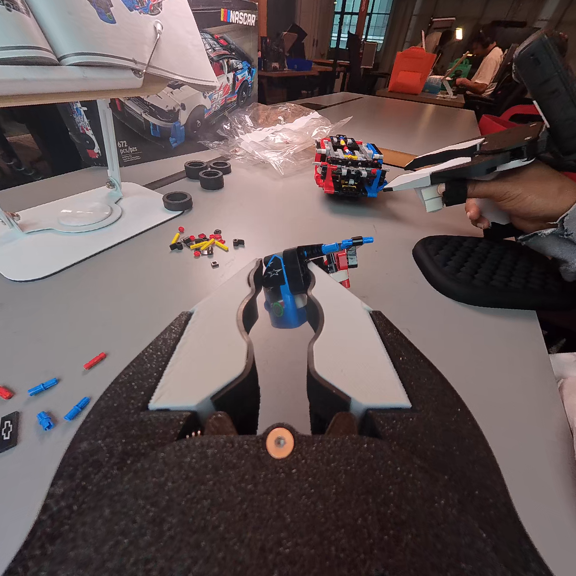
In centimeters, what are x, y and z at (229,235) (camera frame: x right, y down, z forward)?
(-8.4, -7.5, 34.6)

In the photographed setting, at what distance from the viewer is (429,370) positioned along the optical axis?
0.238 ft

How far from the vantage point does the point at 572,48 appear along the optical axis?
3925mm

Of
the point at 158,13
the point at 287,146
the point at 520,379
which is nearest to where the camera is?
the point at 520,379

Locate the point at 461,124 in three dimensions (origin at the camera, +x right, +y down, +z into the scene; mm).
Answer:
(688, -648, 958)

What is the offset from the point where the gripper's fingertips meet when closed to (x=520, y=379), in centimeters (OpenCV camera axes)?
(20.6, 9.5, 6.2)

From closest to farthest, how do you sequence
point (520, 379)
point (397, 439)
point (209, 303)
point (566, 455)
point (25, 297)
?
point (397, 439) < point (209, 303) < point (566, 455) < point (520, 379) < point (25, 297)

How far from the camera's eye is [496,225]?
329mm

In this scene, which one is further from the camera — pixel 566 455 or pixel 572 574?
pixel 566 455

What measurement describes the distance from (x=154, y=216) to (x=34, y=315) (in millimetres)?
192

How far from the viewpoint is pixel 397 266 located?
12.64 inches

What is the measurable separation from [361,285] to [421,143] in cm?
65.2

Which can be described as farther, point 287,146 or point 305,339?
point 287,146

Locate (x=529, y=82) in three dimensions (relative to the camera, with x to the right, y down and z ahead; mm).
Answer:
(226, -193, 226)

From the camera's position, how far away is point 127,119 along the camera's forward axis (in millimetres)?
457

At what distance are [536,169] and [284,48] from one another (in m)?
3.54

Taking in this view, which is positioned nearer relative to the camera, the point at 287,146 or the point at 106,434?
the point at 106,434

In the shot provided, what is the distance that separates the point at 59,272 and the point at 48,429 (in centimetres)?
18.2

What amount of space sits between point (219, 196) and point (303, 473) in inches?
17.63

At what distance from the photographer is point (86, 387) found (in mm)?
184

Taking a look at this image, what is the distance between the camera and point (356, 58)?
8.447 ft

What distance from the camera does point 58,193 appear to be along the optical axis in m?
0.40

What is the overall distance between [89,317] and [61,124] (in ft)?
6.77

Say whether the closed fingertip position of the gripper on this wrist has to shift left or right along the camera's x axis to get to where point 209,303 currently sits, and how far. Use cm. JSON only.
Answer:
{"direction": "left", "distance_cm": 3.2}

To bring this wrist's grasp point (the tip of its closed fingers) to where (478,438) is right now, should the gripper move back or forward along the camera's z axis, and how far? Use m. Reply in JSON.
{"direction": "back", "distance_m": 0.096}

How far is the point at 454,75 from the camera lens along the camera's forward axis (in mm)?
3184

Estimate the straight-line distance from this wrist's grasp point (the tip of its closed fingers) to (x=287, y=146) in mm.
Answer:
482
